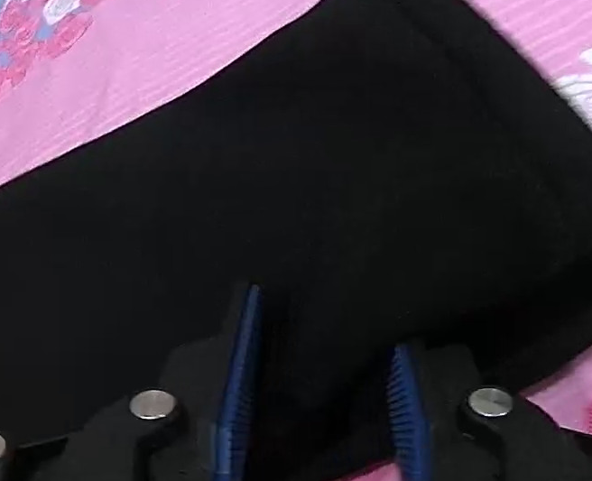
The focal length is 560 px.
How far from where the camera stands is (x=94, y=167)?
185 mm

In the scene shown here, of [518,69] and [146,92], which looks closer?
[518,69]

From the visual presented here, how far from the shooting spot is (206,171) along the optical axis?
0.162m

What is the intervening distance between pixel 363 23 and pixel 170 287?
0.324ft

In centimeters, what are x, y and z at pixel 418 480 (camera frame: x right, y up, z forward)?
(1.7, -3.5, 7.3)

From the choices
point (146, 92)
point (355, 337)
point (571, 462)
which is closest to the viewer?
point (571, 462)

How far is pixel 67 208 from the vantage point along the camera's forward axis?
0.182m

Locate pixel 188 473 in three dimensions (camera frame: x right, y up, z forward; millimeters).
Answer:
(-15, -33, 72)

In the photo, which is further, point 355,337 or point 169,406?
point 355,337

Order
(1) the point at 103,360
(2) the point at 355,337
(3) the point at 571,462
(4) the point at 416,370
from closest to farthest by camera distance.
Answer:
(3) the point at 571,462 → (4) the point at 416,370 → (2) the point at 355,337 → (1) the point at 103,360

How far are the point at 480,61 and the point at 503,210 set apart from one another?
0.154ft

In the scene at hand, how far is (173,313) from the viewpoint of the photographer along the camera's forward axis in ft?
0.485

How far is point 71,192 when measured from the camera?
0.185 metres

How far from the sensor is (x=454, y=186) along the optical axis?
0.124m

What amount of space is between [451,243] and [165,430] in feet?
0.239

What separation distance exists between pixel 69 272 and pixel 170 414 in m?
0.106

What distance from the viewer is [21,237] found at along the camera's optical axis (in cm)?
18.6

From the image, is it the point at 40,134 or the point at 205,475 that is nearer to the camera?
the point at 205,475

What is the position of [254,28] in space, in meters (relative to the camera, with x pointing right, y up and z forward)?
(-0.017, 0.083, 0.207)

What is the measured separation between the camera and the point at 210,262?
14.9cm

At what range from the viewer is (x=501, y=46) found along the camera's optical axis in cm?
13.8

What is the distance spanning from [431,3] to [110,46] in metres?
0.171
